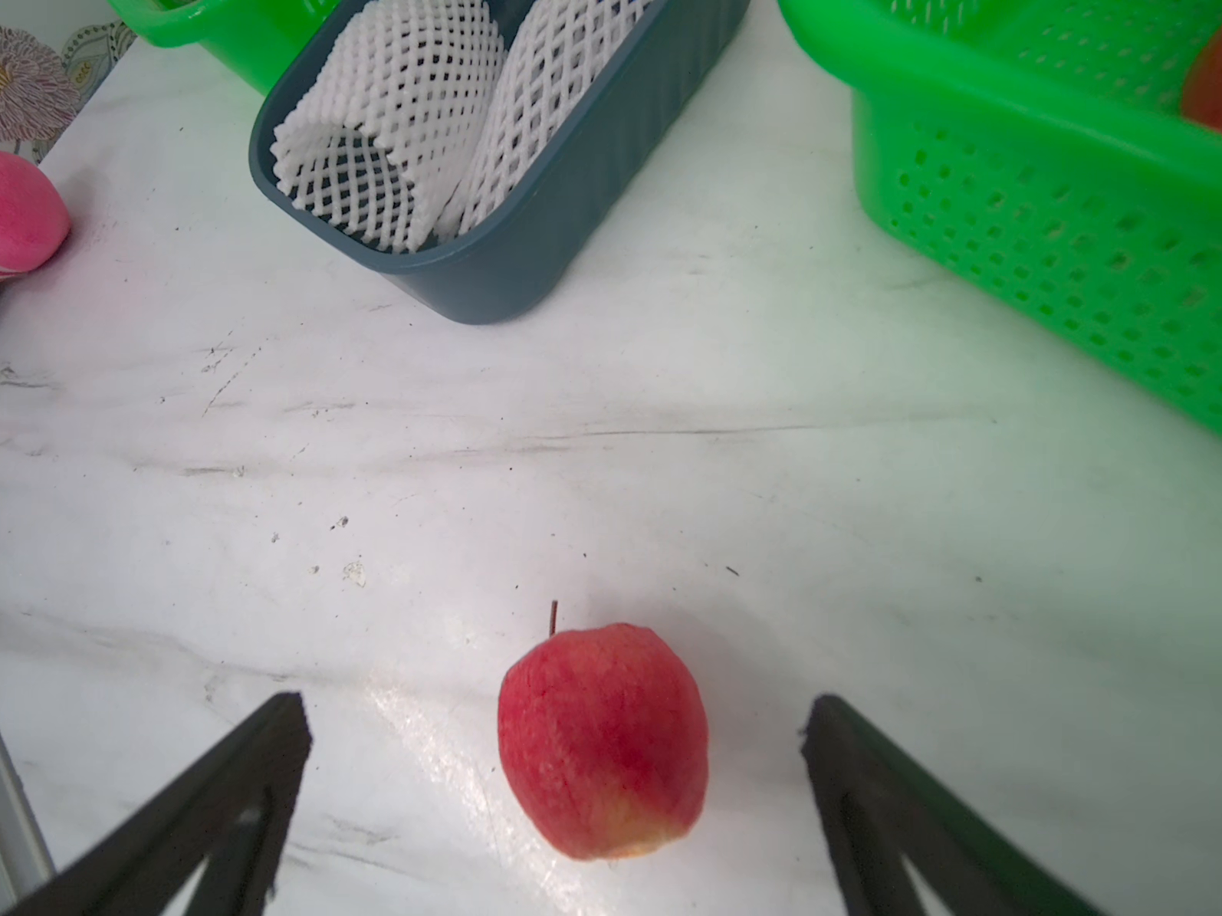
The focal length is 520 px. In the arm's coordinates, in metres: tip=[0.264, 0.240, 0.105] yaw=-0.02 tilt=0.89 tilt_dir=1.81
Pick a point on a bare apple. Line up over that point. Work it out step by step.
Bare apple: pixel (603, 765)
Where the gripper would land: (605, 717)
Gap right in the picture ≈ -0.001 m
Gap up in the picture ≈ -0.010 m
Picture right, in the arm's axes = (cos(yaw), sin(yaw)) = (cos(-0.02), sin(-0.02)) = (1.000, -0.020)
Picture up, in the arm's axes = (-sin(yaw), cos(yaw)) = (0.020, 1.000)
Move = gap right * picture right + gap up * picture up = -0.001 * (1.000, -0.020) + (-0.010) * (0.020, 1.000) = (-0.001, -0.010) m
Goal = tip + move = (0.264, 0.240) + (-0.001, -0.010) = (0.263, 0.230) m
Distance to move = sqrt((-0.001)^2 + (-0.010)^2) = 0.010 m
Lined up to begin with (within 0.02 m)? 0.010 < 0.02, so yes
